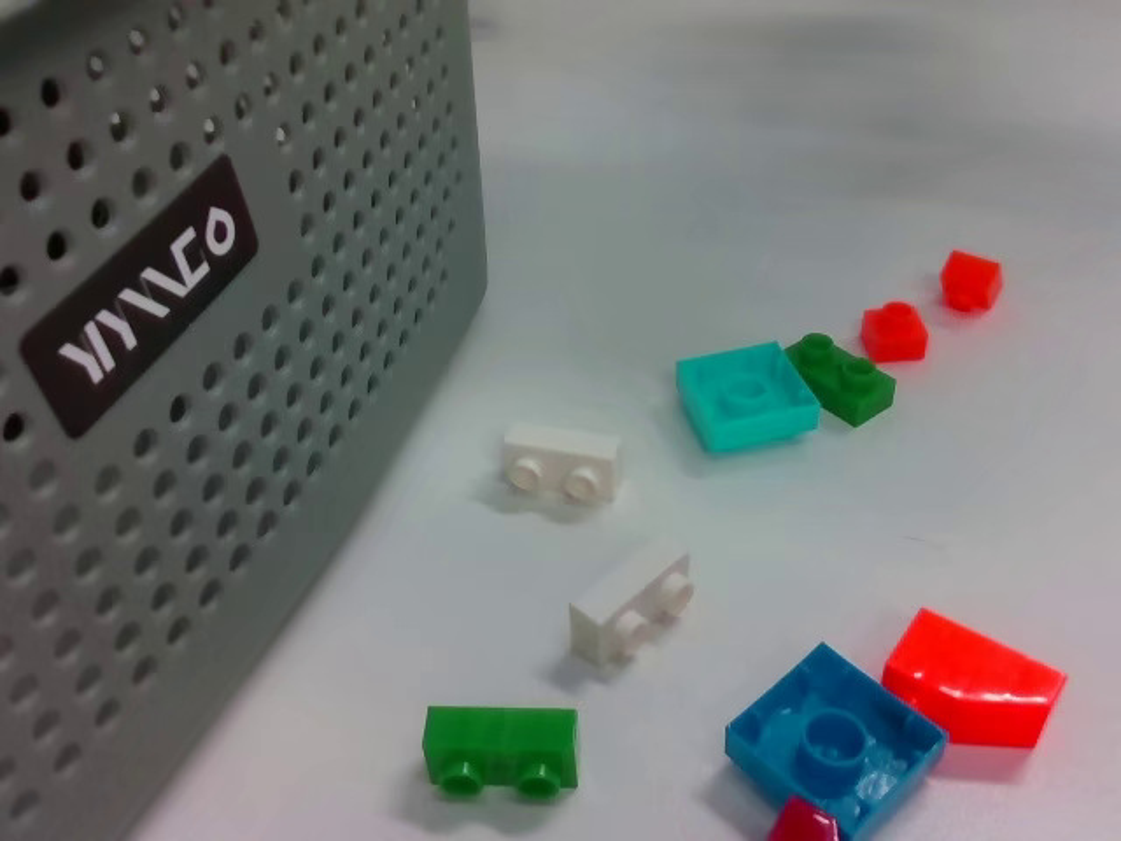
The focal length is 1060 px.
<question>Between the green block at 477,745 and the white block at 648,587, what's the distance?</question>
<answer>About 6 cm.</answer>
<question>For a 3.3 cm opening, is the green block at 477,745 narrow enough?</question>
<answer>Yes</answer>
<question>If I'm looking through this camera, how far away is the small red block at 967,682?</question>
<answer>Looks like 22 cm.</answer>
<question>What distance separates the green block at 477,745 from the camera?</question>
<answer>Approximately 22 cm.</answer>
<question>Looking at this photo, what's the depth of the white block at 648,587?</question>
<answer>About 25 cm.</answer>
